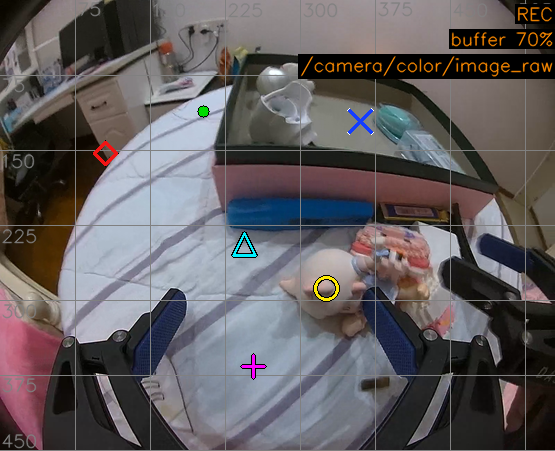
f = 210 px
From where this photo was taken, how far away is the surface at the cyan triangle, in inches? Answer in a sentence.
In camera coordinates, the surface at the cyan triangle has a depth of 5.6 inches.
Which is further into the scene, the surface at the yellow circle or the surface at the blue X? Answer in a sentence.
Between the surface at the yellow circle and the surface at the blue X, the more distant from the lens is the surface at the blue X.
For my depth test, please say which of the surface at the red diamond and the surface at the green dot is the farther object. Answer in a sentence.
Of the surface at the red diamond and the surface at the green dot, the one farther from the camera is the surface at the red diamond.
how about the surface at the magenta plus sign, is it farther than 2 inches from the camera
yes
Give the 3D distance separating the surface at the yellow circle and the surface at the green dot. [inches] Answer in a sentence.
Going straight from the surface at the yellow circle to the surface at the green dot covers 9.8 inches.
